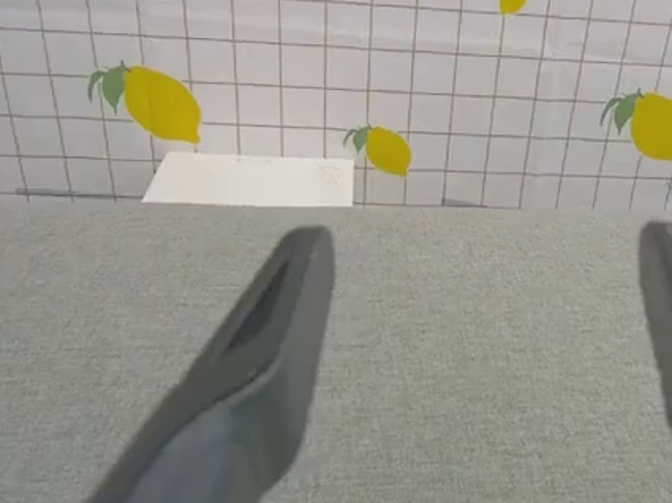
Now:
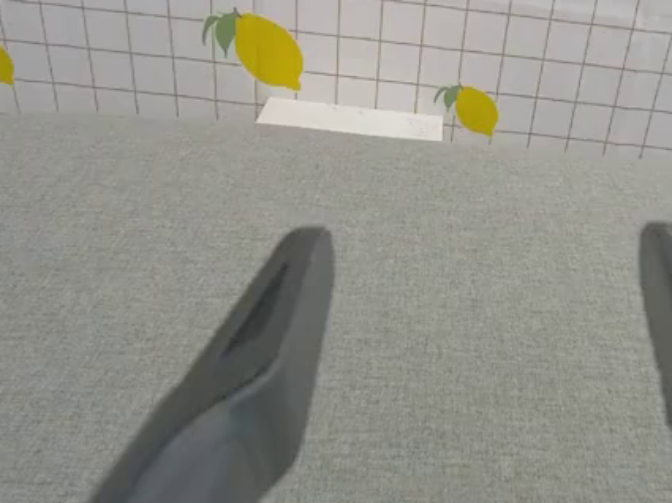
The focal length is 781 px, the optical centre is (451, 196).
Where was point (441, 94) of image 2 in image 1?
[350, 136]
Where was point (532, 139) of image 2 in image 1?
[447, 176]
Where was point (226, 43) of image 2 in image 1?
[115, 99]
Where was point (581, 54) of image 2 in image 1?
[490, 87]
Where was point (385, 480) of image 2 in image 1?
out of view
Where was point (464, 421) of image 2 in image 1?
out of view
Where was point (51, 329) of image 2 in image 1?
out of view
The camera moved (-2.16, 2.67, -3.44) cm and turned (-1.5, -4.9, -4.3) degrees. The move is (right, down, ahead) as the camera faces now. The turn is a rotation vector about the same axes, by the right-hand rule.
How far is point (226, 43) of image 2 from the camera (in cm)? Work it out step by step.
Same point in image 1: (115, 99)
Lens distortion: small
With the camera's turn undone = (115, 99) rotated by (1.5, 4.9, 4.3) degrees = (199, 60)
Shift in x = 199 - 226 = -27 px
Pixels from centre = 199 - 451 = -252 px
Depth = (focal length · move right - pixels from centre · move ahead) / shift = (781 · (-2.16) - (-252) · (-3.44)) / (-27) = (-1686.96 - 866.88) / (-27) = -2553.84 / (-27) = 94.6 cm
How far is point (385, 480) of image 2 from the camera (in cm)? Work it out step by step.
Same point in image 1: out of view, so can't triangulate
Depth ≈ 24.3 cm
